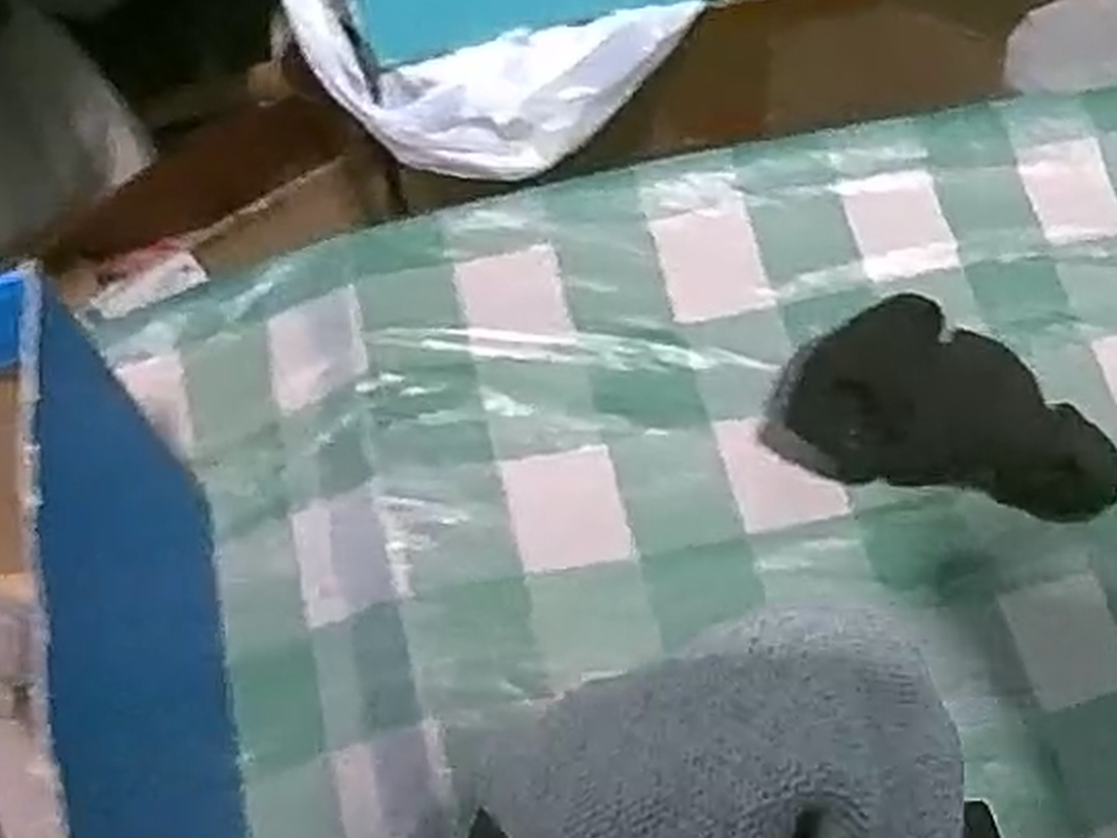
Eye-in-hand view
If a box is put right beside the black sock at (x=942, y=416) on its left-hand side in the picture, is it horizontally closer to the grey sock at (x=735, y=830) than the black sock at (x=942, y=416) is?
yes
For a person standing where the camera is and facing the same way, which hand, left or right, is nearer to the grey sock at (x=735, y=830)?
right
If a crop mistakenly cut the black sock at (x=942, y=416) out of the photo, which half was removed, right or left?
right
